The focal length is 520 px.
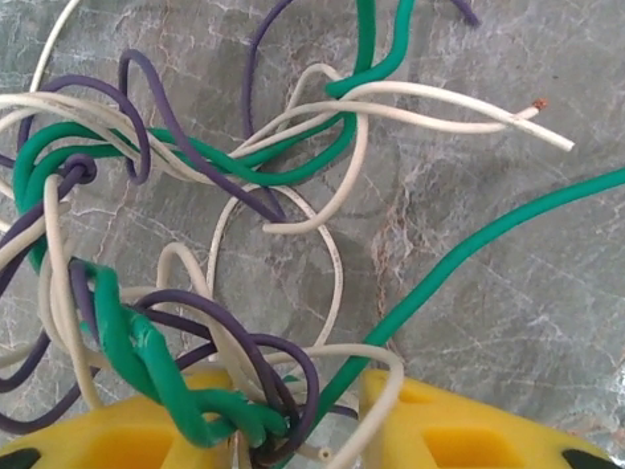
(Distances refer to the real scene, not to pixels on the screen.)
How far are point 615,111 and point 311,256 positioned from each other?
7.6 centimetres

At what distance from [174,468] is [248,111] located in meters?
0.092

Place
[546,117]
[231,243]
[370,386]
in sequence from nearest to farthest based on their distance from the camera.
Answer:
[370,386] → [546,117] → [231,243]

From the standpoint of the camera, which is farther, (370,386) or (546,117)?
(546,117)

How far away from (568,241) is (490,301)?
22 millimetres

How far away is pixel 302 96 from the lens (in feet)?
0.422

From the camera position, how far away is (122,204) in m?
0.143

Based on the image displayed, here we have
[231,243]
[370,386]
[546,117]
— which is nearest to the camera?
[370,386]

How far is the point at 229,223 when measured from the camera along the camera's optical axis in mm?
135

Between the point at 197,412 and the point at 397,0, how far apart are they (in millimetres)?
102

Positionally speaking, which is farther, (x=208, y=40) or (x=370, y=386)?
(x=208, y=40)

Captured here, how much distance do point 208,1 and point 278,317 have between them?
0.085m

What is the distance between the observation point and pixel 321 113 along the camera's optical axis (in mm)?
126

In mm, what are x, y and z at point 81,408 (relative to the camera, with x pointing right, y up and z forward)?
(-67, -50, 150)

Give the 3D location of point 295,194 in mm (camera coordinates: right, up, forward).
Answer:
(-4, 10, 130)

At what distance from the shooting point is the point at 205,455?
68 mm

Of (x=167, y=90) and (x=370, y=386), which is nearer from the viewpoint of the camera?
(x=370, y=386)

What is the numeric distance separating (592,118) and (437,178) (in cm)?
3.5

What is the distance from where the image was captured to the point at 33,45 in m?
0.147

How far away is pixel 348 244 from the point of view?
128 mm

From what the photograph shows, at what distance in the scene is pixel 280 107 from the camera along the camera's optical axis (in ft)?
0.426

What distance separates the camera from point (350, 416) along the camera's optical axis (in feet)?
0.429

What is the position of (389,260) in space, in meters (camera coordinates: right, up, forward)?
(0.019, -0.006, 0.126)
